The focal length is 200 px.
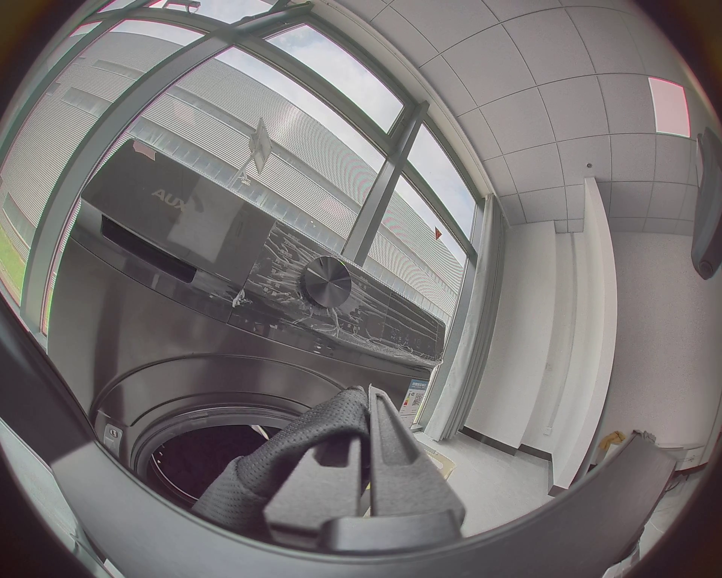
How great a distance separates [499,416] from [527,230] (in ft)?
7.98

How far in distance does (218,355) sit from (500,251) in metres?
2.80

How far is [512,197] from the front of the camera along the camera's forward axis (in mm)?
1950

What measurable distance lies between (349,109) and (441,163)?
1.10 m

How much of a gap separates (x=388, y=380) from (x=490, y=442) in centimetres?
247.8

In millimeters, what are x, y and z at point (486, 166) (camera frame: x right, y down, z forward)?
(1413, -1380, 1742)

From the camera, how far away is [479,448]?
1.48m

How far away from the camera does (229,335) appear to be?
17.1 cm

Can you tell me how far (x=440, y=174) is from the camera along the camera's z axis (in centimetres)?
166.2

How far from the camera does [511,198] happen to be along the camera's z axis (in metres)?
1.98

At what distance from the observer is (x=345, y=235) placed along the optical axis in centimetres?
115.1

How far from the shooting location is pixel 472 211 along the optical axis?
7.028ft

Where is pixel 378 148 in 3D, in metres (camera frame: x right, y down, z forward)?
(0.124, -1.015, 1.219)

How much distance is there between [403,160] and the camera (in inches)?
46.54

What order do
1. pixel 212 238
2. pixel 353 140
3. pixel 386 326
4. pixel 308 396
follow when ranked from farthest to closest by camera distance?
pixel 353 140
pixel 386 326
pixel 308 396
pixel 212 238

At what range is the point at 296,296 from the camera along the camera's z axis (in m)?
0.20

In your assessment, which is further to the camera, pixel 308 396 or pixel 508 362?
pixel 508 362

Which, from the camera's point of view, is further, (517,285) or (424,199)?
(517,285)

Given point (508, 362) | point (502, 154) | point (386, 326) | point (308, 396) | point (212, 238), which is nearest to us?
point (212, 238)

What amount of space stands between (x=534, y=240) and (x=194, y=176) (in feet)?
10.46

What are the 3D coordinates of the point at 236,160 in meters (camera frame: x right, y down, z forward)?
(-0.607, -0.628, 0.743)

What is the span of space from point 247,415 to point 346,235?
1083 millimetres

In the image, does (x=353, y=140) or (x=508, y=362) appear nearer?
(x=353, y=140)
